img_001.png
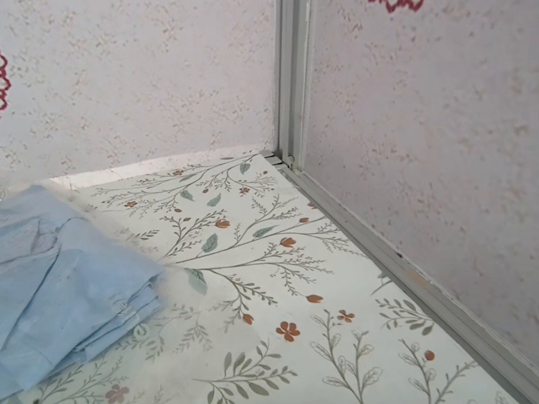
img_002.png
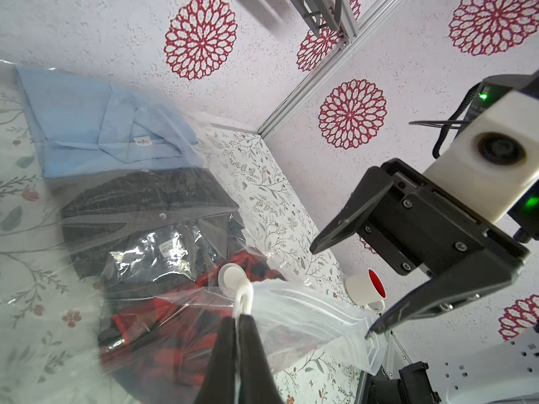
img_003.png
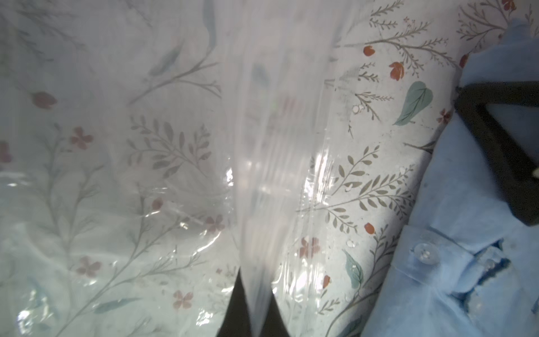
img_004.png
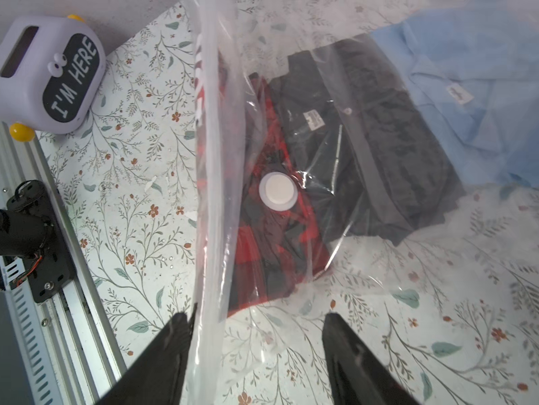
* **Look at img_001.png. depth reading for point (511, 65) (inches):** 11.7
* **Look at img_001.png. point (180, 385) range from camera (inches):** 8.7
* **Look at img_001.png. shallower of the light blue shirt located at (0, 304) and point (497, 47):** light blue shirt located at (0, 304)
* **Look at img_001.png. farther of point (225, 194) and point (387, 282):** point (225, 194)
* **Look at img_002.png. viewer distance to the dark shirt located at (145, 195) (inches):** 13.6
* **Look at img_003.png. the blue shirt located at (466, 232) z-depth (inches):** 4.6
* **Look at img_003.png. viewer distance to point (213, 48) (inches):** 4.4
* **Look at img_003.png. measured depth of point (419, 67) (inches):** 4.9
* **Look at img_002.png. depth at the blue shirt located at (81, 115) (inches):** 13.2
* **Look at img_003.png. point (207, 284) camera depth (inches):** 5.0
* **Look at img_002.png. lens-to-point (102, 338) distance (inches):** 8.9
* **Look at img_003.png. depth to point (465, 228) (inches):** 4.6
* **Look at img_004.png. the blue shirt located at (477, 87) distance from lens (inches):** 13.8
